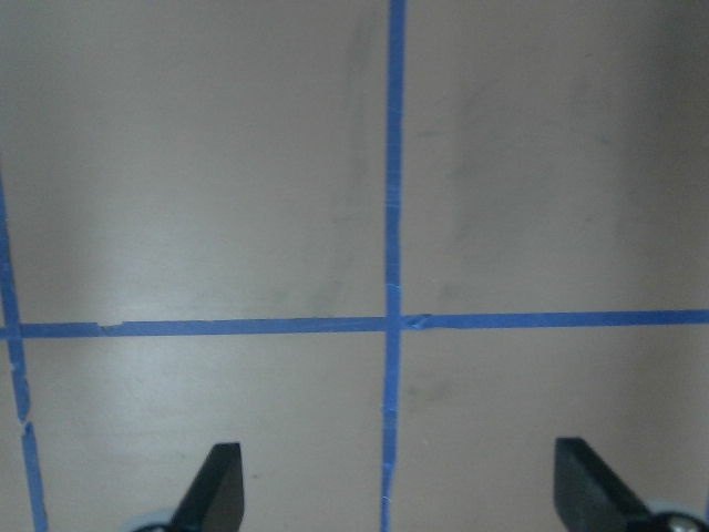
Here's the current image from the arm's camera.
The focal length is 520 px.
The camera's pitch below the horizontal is 78 degrees.
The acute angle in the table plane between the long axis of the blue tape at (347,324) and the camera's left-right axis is 1 degree.
